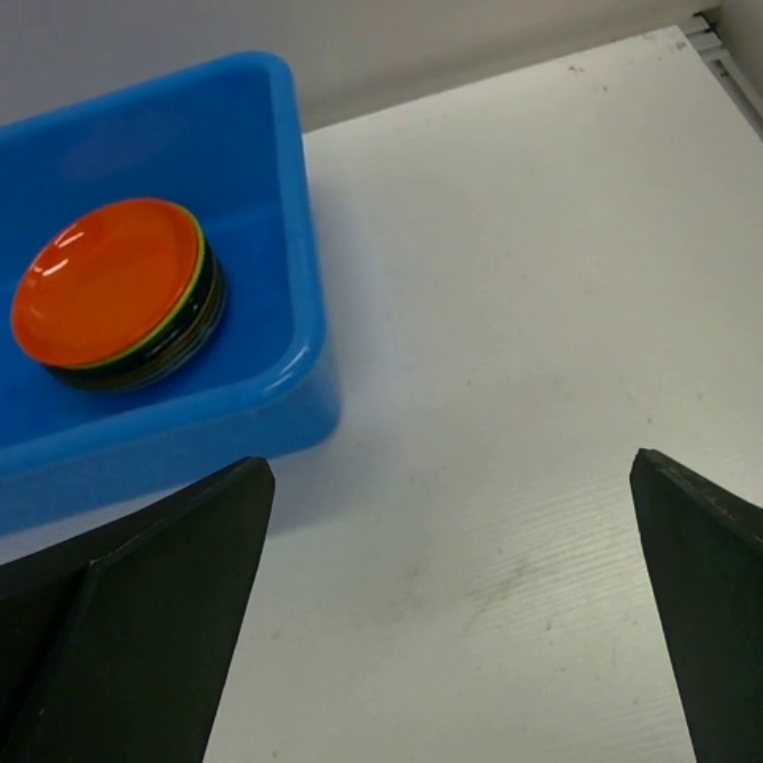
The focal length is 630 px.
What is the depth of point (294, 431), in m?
0.39
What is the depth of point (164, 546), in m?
0.10
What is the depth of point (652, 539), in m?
0.13
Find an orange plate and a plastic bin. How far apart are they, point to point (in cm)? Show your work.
Orange plate: pixel (110, 277), depth ≈ 47.9 cm
Plastic bin: pixel (205, 139), depth ≈ 49.4 cm
Gap in the image plane ≈ 13.1 cm
Depth gap = 49.4 − 47.9 = 1.5 cm
Total distance = √(gap in the image plane² + depth gap²) = √(13.1² + 1.5²) = 13.2 cm
